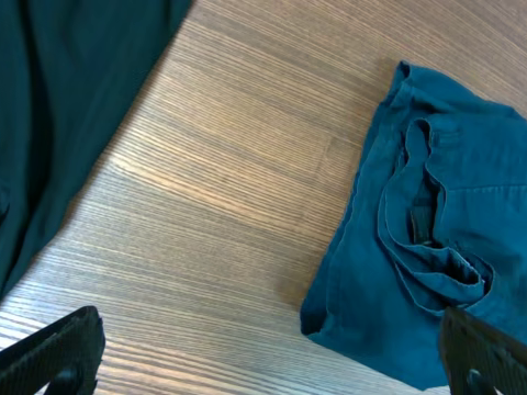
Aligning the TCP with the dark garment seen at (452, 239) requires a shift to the right.
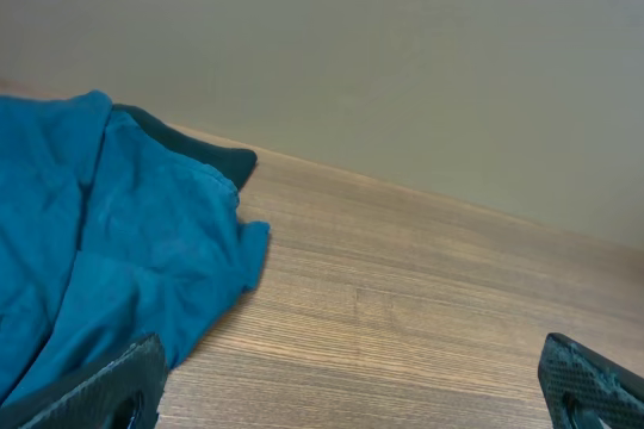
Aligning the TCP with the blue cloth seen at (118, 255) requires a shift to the left.
